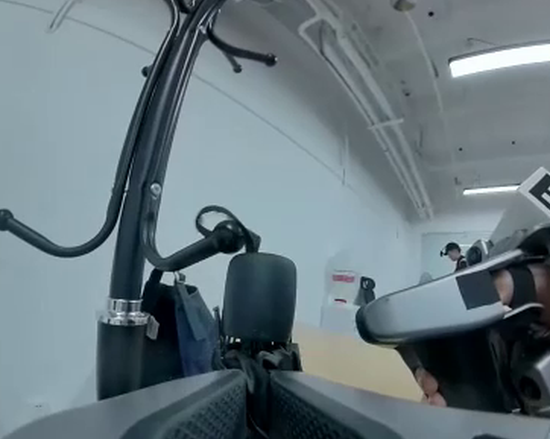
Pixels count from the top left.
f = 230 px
Along the viewing direction, how far away is the stand seen at column 135, row 225 (centimetres)? Tell me briefly. The camera is 20 cm from the stand seen at column 135, row 225.
Can you tell me which is farther away, the surface at column 397, row 94 or the low hook seen at column 219, row 231? Tell me briefly. The surface at column 397, row 94 lies farther out.
Tell me how far it is between the surface at column 50, row 357 and the low hook seen at column 219, row 231. Measure in centimetres. Tell me briefly. The distance is about 112 cm.
How distant is the surface at column 246, row 67 from the stand seen at column 135, row 225 (centimetres)? Tell me briefly. Best guess: 200 cm.
depth of the surface at column 50, row 357
Measure in centimetres. Tell me briefly. It's 58 cm away.
depth of the surface at column 79, row 362
Measure in centimetres. Tell me briefly. It's roughly 67 cm from the lens.
Find the distance between the surface at column 196, row 190 and the camera. Measure in centimetres. Tell me briefly. Its depth is about 130 cm.
